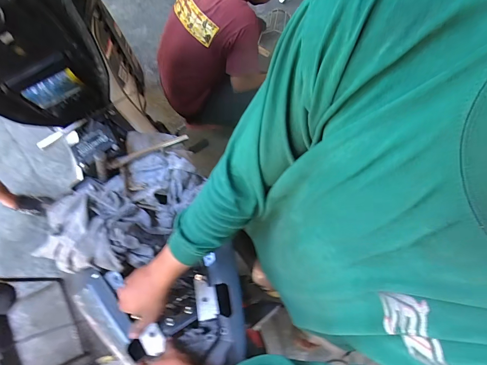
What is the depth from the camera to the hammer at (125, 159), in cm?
79.3
